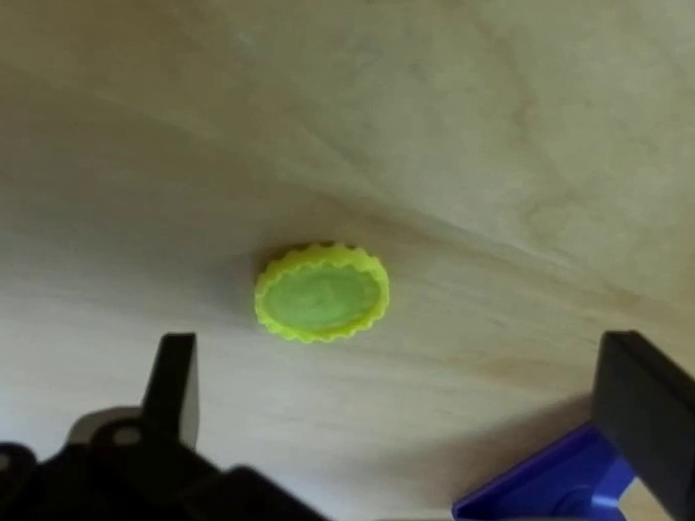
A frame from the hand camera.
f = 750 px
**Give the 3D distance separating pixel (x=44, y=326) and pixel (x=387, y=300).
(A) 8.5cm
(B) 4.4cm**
(A)

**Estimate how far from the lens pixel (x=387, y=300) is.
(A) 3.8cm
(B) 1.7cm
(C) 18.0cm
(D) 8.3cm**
(C)

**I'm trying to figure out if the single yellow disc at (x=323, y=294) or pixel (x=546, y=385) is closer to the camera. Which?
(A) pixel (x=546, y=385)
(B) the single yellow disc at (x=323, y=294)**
(B)

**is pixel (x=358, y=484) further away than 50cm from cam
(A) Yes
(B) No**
(B)

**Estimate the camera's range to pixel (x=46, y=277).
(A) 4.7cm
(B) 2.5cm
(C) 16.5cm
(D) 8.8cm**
(C)

